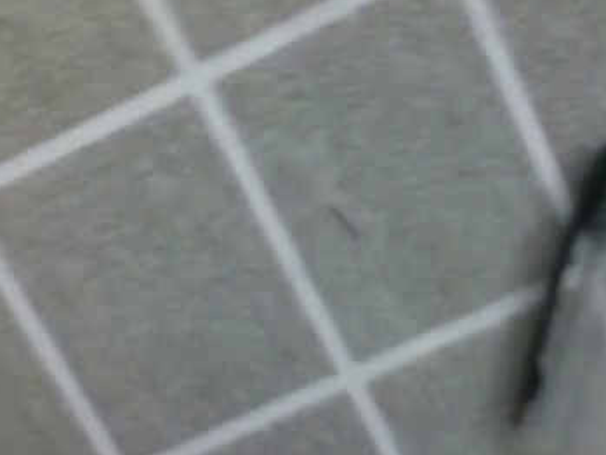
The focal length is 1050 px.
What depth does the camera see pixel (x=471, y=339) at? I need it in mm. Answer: Approx. 187 millimeters
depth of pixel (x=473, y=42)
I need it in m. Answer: Approx. 0.18 meters
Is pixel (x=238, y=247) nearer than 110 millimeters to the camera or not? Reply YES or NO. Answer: NO
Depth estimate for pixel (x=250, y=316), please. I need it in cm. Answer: Approx. 19 centimeters
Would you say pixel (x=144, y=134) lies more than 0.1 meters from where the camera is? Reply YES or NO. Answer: YES
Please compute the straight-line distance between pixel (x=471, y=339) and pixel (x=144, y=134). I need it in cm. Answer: Approx. 7 centimeters
